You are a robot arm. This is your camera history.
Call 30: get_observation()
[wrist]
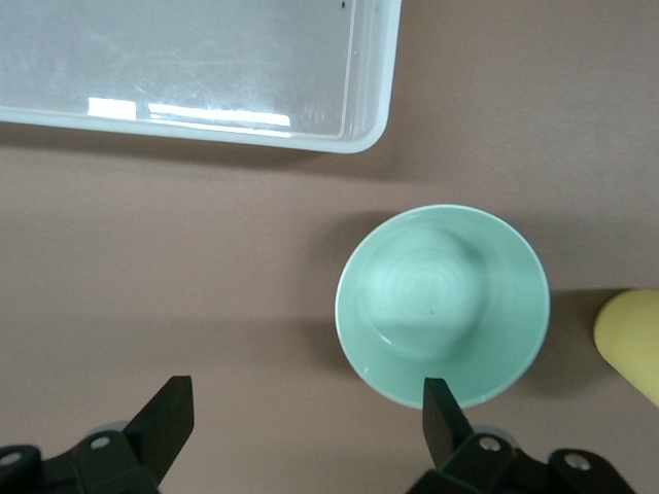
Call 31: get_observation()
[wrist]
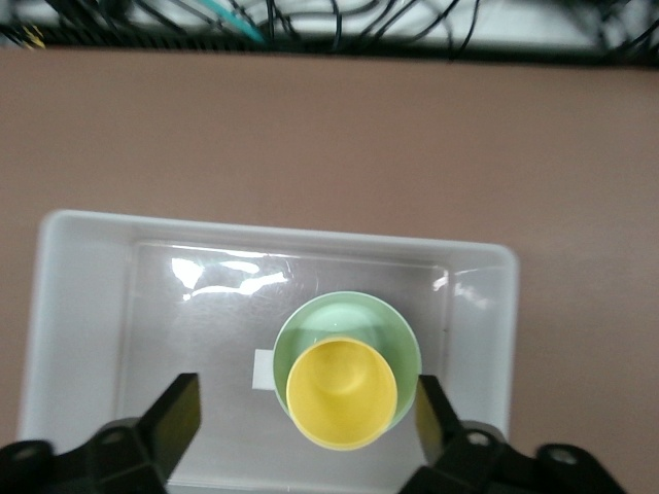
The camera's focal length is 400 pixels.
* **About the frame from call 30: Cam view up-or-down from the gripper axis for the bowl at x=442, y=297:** Up
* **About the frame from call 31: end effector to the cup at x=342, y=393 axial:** 174 millimeters
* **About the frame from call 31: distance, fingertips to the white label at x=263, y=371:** 209 millimeters
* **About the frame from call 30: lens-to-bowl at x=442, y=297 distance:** 268 millimeters
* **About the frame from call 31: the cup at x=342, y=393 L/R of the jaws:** Right
